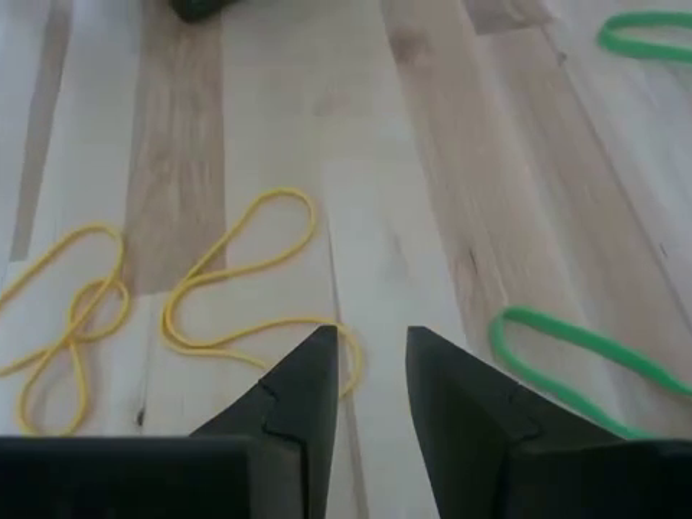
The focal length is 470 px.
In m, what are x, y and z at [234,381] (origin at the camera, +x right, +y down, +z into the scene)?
(-0.041, 0.045, 0.170)

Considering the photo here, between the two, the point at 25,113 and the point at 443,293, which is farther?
the point at 25,113

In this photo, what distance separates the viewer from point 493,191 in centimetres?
19.7

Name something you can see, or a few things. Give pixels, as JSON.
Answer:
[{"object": "green band", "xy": [609, 362]}]

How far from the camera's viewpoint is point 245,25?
256mm

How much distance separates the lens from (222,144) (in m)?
0.220

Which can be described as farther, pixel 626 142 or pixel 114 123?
pixel 114 123

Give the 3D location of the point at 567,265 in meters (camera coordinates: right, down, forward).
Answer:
(0.084, 0.003, 0.180)

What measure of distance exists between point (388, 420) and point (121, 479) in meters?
0.134

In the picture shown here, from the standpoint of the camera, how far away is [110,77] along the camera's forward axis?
247 millimetres

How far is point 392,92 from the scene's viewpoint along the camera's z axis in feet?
0.741

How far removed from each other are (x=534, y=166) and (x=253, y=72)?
0.475ft

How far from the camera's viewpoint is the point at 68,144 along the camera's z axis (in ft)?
0.747

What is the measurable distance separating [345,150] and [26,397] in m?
0.163

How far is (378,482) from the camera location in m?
0.152

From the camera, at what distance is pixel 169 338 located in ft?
0.587

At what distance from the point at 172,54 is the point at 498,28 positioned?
172 millimetres

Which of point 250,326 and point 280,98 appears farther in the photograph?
point 280,98
